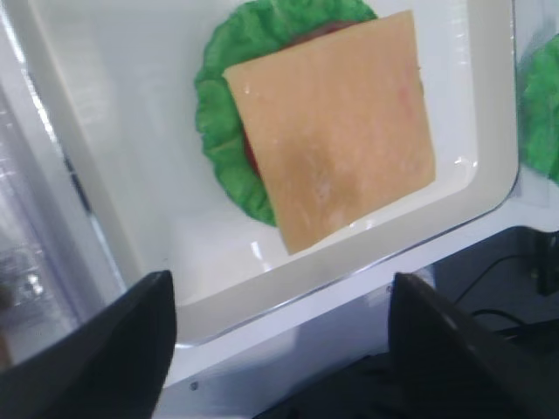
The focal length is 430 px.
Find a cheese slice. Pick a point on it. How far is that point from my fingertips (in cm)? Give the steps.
Where the fingertips would meet: pixel (284, 289), depth ≈ 12.1 cm
Cheese slice: pixel (330, 106), depth ≈ 18.3 cm
Ahead = object depth − fingertip depth = 18.3 − 12.1 = 6.2 cm
Right of the fingertips ≈ 2.0 cm
Down from the fingertips ≈ -6.4 cm
Straight-line distance = √(ahead² + right² + down²) = √(6.2² + 2.0² + (-6.4)²) = 9.1 cm
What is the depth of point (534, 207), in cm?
31.7
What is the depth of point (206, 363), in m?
0.25
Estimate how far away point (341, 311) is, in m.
0.30
